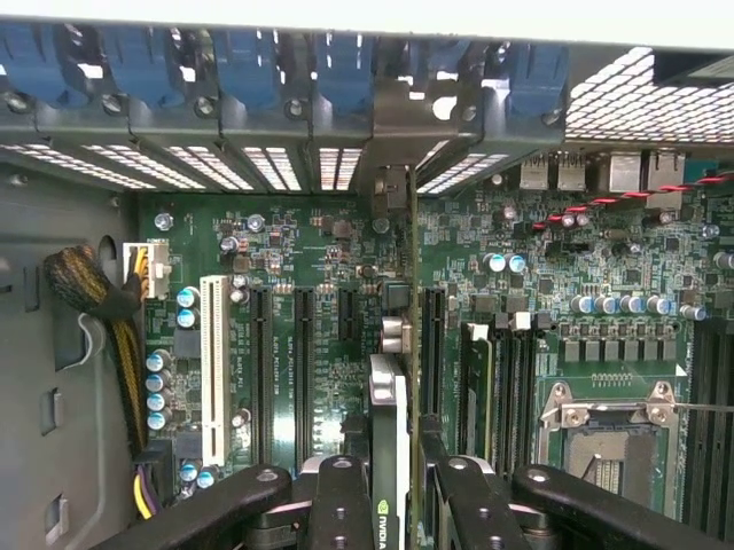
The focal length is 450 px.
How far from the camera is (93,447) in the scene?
0.18 metres

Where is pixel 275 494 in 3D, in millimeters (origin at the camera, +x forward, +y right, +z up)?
(95, -19, -45)

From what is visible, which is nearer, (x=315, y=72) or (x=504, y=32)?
(x=504, y=32)

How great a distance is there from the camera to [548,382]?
0.23m

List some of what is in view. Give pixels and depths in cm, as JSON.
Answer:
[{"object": "motherboard", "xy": [287, 252], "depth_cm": 21.4}, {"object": "gpu", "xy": [390, 418], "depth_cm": 13.6}]

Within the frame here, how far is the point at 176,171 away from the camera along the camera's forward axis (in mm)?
153

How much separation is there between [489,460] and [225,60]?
0.21 meters

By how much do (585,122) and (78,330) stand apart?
198mm

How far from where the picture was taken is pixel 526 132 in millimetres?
110

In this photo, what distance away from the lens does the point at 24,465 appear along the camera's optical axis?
141mm

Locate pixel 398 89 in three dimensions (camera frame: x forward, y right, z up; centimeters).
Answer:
(10.5, 0.8, 4.4)

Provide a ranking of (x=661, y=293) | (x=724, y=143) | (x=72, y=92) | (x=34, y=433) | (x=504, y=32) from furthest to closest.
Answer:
(x=661, y=293), (x=724, y=143), (x=34, y=433), (x=72, y=92), (x=504, y=32)

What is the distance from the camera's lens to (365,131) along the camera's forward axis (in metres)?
0.11

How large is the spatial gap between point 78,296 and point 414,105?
118 millimetres

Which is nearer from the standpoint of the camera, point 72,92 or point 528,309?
point 72,92

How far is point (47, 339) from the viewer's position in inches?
5.92

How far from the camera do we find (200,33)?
0.317 ft
